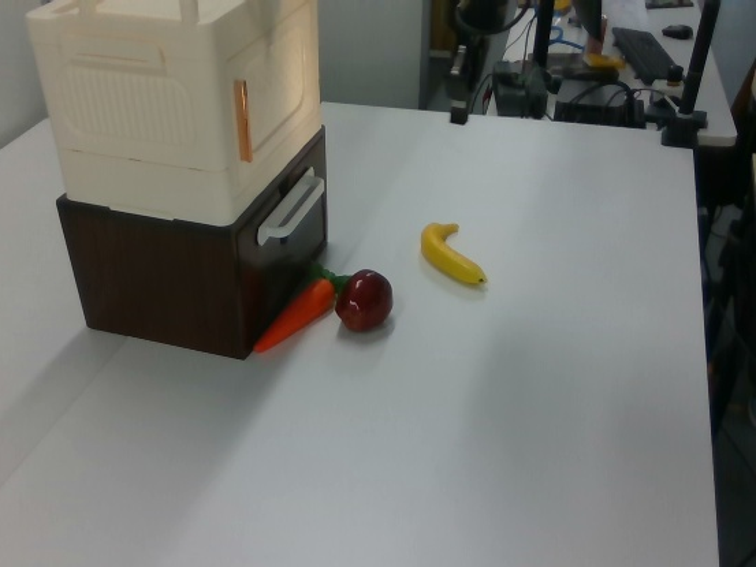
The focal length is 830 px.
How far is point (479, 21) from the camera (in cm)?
95.9
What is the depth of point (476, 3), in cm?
94.7
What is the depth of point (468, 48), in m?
0.979
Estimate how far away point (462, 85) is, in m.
0.995
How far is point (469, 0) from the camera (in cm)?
95.5
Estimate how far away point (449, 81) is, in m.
0.997
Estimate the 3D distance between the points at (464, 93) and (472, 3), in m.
0.105
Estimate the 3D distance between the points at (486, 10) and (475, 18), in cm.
1.5
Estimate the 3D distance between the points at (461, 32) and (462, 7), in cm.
2.8
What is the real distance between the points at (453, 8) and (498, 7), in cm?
5.1
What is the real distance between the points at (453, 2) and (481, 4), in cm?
3.6
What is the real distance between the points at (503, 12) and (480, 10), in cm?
3.3
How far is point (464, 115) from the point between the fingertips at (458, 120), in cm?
1.5
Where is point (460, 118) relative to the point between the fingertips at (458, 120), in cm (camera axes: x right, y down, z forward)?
-0.1, 0.1, -1.7
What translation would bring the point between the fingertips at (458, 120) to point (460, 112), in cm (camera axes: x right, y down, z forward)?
-0.2, -0.5, -2.2
